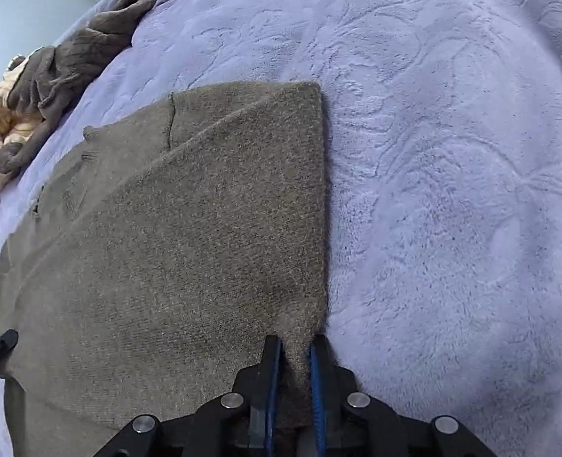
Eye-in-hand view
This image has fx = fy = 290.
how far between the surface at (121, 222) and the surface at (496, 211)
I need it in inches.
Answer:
6.7 inches
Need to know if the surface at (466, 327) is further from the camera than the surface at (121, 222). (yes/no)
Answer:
no
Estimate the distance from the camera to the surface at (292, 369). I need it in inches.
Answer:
3.6 inches
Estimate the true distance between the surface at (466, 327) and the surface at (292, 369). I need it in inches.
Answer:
2.4 inches
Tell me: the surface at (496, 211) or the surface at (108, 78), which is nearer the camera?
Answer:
the surface at (496, 211)
